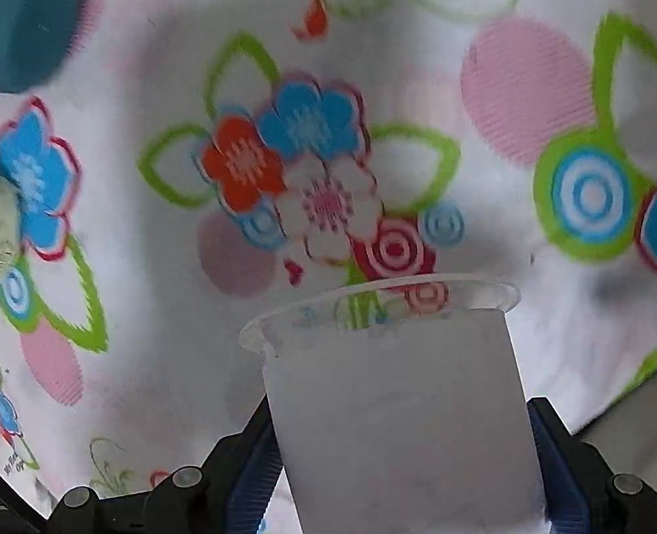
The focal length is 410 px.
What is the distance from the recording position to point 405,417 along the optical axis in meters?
0.07

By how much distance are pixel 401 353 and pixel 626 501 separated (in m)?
0.06

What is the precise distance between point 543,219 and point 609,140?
4.5 cm

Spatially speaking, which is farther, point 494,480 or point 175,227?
point 175,227

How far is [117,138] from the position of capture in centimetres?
16.3

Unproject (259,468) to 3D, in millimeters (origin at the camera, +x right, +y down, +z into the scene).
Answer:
(-17, 44, 82)

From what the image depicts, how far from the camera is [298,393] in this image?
0.274 feet

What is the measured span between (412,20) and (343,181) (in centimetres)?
6.9

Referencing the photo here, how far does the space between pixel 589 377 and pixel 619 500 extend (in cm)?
11.7

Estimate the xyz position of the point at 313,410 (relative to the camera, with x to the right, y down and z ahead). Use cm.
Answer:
(-0.4, 2.9, 8.0)

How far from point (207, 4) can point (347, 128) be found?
8.7 cm

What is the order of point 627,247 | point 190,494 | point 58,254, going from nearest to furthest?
point 190,494, point 627,247, point 58,254

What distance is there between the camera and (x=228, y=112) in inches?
5.99

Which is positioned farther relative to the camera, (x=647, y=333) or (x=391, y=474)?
(x=647, y=333)

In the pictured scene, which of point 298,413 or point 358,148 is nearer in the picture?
point 298,413

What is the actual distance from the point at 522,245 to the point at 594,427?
23.1 cm

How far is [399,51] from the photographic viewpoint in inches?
5.35

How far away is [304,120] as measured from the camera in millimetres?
148

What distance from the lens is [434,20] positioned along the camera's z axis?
0.13 metres

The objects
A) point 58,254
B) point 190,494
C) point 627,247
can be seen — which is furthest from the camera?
point 58,254

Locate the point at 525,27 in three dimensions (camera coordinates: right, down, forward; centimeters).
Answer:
(7.1, -9.5, 12.4)

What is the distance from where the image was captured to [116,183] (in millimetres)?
168

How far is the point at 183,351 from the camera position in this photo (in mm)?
182
